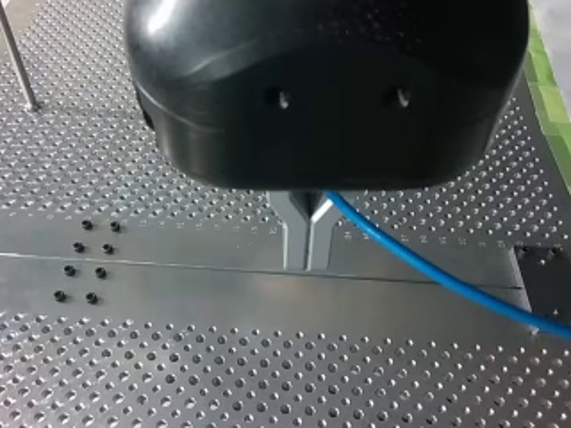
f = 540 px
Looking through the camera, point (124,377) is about 46.3 centimeters away.
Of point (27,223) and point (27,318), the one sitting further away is point (27,223).
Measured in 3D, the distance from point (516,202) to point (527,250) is 7.5 centimeters.
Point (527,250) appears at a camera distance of 56.8 centimeters.
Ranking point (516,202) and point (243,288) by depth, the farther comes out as point (516,202).
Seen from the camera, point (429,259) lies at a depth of 56.2 centimeters.
